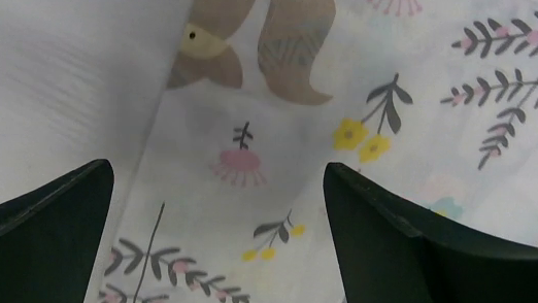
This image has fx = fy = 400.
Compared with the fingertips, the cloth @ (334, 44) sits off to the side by 4.6 cm to the right.
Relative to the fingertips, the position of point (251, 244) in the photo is lower.
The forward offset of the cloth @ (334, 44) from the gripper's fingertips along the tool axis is 4.5 cm.
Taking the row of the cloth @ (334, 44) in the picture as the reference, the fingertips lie below it.
